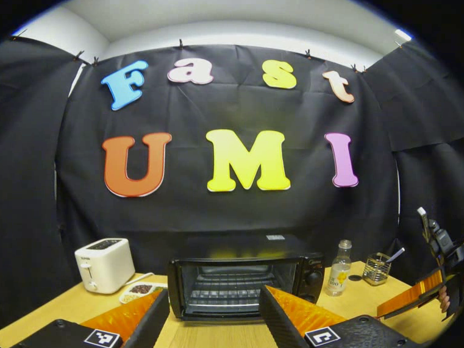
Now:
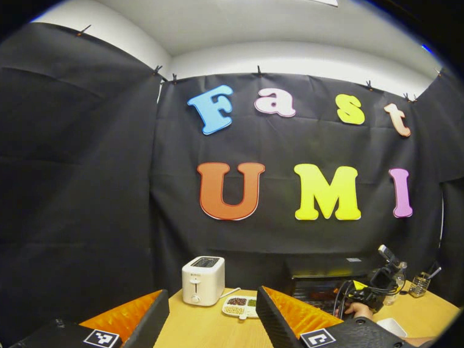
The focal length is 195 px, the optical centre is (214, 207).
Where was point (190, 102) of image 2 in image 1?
[104, 80]
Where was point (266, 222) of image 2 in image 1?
[175, 197]
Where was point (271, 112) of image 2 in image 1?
[184, 80]
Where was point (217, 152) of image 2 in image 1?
[123, 126]
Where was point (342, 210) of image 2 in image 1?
[266, 179]
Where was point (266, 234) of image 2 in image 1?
[175, 211]
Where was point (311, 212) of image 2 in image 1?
[227, 182]
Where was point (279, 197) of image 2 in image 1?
[189, 167]
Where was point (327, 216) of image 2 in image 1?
[246, 186]
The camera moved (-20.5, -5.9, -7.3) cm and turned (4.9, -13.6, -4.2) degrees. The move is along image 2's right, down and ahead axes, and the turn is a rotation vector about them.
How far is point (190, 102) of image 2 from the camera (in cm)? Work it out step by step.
In image 1: (104, 80)
Lens distortion: too large to triangulate
Depth by eye ≈ 95.3 cm
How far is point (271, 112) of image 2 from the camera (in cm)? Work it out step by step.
In image 1: (184, 80)
Lens distortion: too large to triangulate
Depth by eye ≈ 87.2 cm
